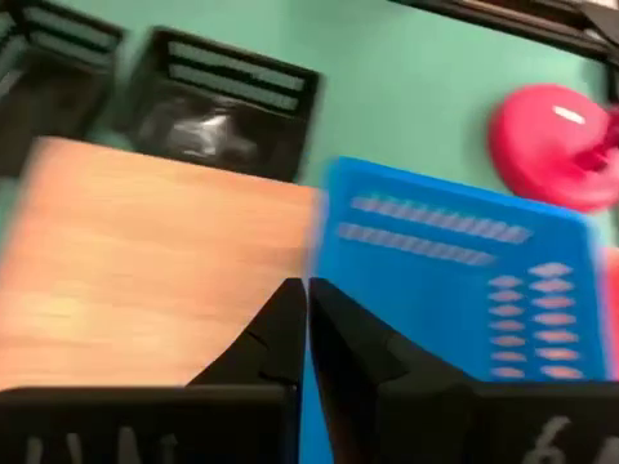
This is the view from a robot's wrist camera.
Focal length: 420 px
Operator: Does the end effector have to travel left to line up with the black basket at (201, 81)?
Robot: Yes
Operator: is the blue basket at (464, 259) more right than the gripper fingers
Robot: Yes
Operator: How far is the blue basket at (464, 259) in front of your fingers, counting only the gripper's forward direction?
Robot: 8.7 centimetres
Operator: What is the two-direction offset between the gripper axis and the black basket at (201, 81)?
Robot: 8.1 centimetres left / 4.8 centimetres up
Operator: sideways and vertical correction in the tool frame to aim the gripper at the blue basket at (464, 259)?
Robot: 8.0 centimetres right / 2.7 centimetres down
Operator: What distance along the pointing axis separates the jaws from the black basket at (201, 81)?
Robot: 32.5 centimetres
